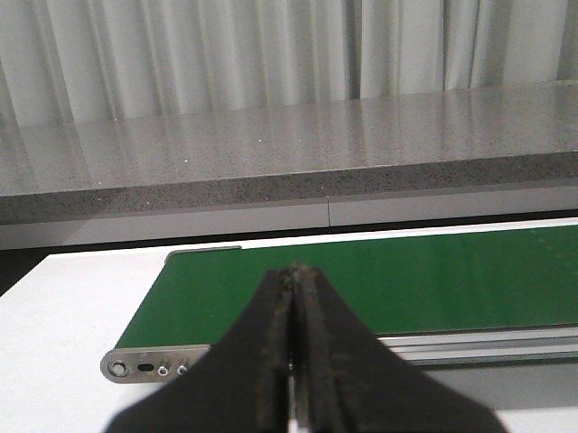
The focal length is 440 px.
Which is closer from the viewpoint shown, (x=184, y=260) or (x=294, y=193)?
(x=184, y=260)

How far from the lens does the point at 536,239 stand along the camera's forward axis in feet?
1.368

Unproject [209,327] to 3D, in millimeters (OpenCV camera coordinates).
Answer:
(-61, 100, 339)

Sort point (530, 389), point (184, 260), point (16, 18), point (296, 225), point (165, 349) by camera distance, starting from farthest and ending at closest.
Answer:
point (16, 18), point (296, 225), point (184, 260), point (530, 389), point (165, 349)

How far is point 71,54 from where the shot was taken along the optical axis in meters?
1.122

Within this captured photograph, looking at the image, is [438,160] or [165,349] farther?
[438,160]

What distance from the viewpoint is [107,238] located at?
65.6 cm

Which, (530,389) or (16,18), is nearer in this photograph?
(530,389)

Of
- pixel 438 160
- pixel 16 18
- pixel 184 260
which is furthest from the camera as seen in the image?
pixel 16 18

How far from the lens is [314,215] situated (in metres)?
0.631

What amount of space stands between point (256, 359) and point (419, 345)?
26.5 centimetres

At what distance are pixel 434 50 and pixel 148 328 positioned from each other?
1.007m

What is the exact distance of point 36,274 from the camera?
59.9 centimetres

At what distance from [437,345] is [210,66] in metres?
0.981

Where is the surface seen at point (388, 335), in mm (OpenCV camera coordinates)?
(69, 97, 310)

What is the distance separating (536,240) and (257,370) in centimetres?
41.7

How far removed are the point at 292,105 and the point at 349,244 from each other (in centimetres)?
76.0

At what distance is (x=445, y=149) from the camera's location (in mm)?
635

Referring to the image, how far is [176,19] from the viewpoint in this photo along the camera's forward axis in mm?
1088

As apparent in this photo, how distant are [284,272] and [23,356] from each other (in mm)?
434

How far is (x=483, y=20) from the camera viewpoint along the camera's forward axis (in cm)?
107.3

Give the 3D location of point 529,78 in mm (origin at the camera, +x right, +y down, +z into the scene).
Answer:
(602, -298, 1122)

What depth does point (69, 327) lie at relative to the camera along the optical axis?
1.558 ft
